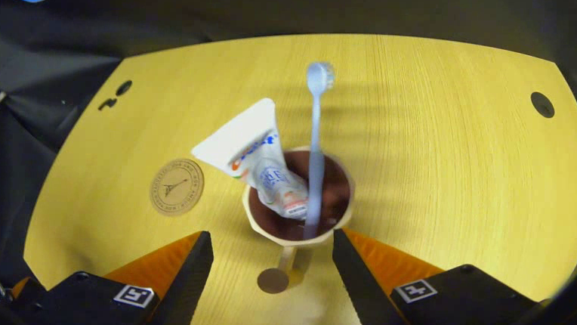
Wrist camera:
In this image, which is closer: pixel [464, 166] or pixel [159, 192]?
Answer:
pixel [464, 166]
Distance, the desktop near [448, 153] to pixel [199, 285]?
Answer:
27.5 cm
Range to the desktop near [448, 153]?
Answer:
23.7 cm
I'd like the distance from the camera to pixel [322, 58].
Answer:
35.1 cm
